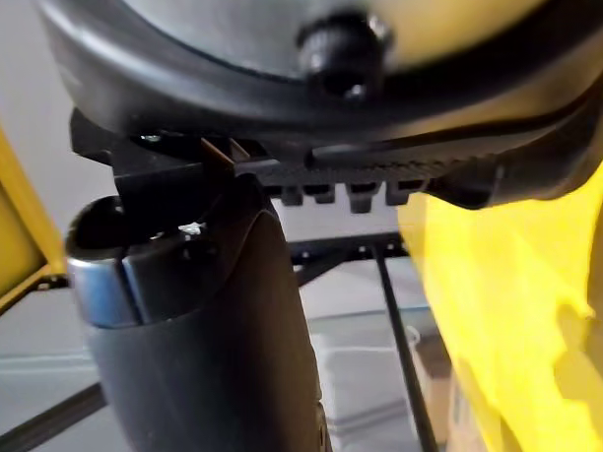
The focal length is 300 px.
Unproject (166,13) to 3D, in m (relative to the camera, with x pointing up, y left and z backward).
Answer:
(0.032, 0.020, -0.046)

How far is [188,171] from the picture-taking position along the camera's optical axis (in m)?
0.064

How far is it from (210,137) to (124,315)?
37mm

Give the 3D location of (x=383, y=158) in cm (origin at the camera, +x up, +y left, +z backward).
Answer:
(1.5, -1.8, -6.6)

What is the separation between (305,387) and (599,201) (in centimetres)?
12.4

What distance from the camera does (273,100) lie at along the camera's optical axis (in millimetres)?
51

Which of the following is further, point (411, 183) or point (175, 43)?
point (411, 183)

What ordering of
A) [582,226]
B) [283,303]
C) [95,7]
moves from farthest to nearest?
[582,226] > [283,303] > [95,7]

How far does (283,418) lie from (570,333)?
0.450 feet

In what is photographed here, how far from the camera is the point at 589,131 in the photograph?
7.0 centimetres

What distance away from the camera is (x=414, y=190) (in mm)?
91

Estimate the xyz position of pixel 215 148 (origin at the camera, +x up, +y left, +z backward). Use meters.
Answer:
(0.018, 0.020, -0.070)

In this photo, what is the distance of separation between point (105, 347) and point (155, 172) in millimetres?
35

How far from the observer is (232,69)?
50 mm

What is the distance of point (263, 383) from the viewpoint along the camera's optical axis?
6.4 cm

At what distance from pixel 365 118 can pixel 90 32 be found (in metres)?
0.047

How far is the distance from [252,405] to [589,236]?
137 millimetres

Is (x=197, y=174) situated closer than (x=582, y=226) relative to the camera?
Yes

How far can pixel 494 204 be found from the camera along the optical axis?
0.092 m

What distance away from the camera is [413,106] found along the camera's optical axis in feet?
0.167

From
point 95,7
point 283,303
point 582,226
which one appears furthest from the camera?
point 582,226

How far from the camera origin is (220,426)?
61 millimetres

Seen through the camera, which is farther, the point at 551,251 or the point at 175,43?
the point at 551,251
